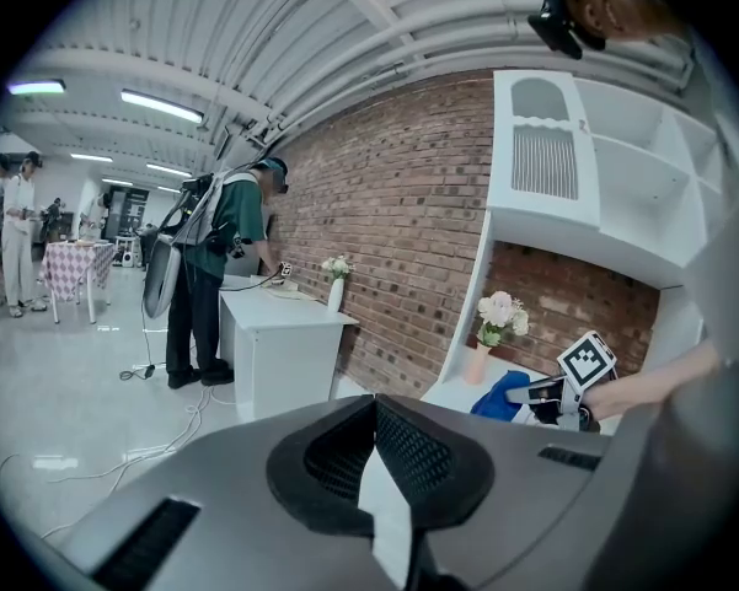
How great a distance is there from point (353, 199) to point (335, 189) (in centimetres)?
24.2

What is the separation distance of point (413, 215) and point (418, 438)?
969 millimetres

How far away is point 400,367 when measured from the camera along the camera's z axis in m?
0.895

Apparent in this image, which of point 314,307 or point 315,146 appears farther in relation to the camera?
point 315,146

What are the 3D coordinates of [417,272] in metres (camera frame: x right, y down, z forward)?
(0.230, -0.113, 0.871)

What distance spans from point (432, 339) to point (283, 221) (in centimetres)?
172.2

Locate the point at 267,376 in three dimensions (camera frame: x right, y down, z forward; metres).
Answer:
(-0.431, 0.341, 0.688)

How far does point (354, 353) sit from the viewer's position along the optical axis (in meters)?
1.073

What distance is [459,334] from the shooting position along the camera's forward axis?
0.466 m

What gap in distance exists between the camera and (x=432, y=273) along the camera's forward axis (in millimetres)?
828

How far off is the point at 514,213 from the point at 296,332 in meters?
0.872

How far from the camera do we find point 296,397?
2.737ft

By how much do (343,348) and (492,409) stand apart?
93.3 cm

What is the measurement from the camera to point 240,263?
5.583 ft

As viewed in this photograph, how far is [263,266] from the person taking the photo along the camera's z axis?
1.877m

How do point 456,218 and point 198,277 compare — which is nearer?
point 456,218

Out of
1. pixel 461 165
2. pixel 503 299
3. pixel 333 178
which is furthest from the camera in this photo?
pixel 333 178

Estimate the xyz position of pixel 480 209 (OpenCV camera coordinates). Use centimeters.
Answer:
(48.1, -38.0, 70.2)

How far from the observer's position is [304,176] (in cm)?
154.5

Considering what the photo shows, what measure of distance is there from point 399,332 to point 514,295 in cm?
54.5

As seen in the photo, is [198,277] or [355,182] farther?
[355,182]

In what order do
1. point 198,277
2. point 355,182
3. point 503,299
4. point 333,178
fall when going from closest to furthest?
point 503,299 → point 198,277 → point 355,182 → point 333,178

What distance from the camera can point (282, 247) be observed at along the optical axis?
166.2 centimetres
